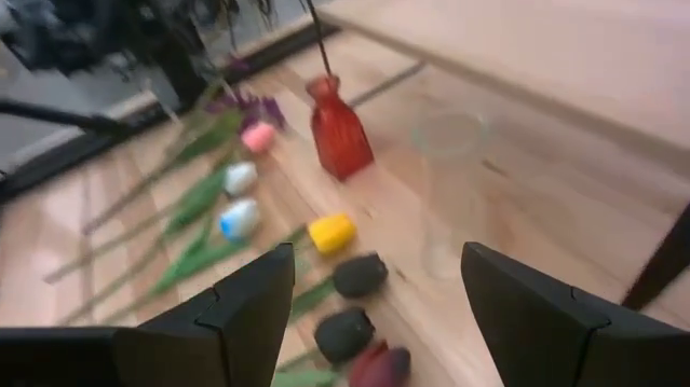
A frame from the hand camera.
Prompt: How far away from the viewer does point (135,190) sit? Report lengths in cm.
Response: I'd estimate 51 centimetres.

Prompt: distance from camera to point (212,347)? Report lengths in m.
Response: Around 0.06 metres.

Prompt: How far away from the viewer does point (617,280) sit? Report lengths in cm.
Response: The depth is 26 centimetres.

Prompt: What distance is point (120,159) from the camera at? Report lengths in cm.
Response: It's 58 centimetres away.

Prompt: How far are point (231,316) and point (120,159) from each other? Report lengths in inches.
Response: Around 25 inches.

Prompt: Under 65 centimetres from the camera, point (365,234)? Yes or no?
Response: yes

